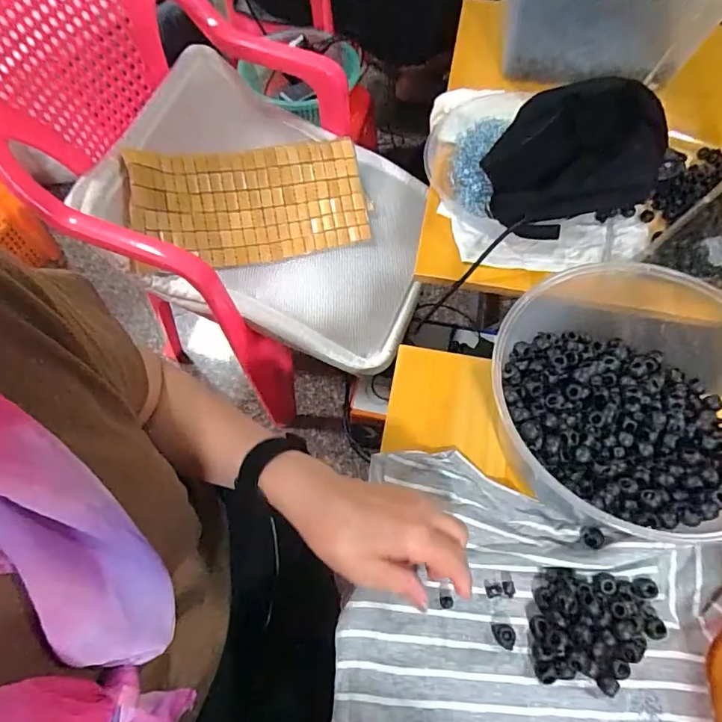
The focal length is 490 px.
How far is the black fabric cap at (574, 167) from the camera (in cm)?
53.2
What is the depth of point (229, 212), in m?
0.74
